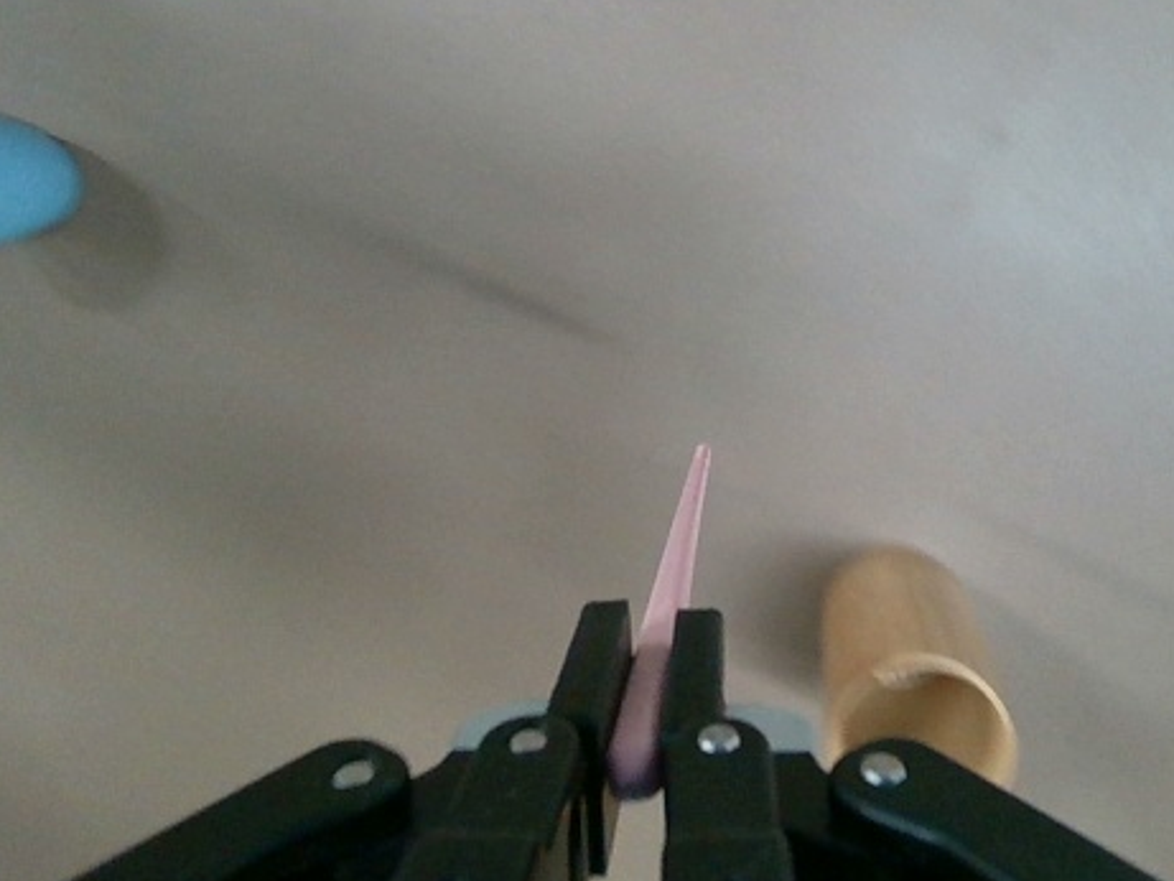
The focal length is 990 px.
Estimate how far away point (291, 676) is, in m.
0.58
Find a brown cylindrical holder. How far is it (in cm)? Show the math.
Pixel: (905, 655)
Edge pixels: (823, 665), (986, 665)
Apparent span = 986 - 823 = 163 px
Physical span: about 7.5 cm
Distance from the camera = focal length * physical span / apparent span = 990 * 7.5 / 163 = 45.6 cm
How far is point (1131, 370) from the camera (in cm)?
50.6
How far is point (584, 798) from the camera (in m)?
0.12
